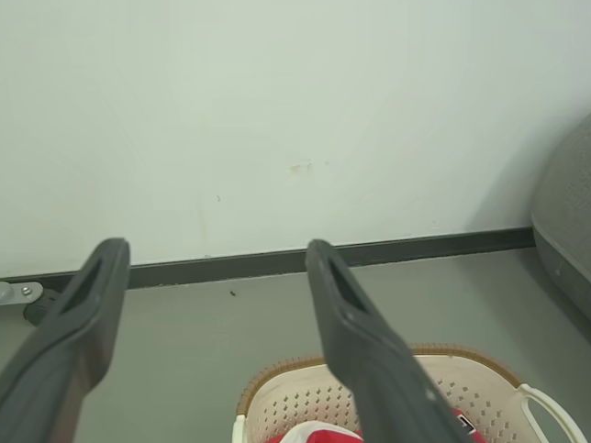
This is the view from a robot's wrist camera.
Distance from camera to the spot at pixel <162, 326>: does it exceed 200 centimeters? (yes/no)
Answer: no
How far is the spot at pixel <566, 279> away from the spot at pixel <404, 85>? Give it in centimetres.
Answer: around 36.6 centimeters
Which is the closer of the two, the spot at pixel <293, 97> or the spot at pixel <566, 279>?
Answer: the spot at pixel <293, 97>
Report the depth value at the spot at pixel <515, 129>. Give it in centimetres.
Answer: around 70.9 centimeters
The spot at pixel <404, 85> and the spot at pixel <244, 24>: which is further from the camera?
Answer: the spot at pixel <404, 85>
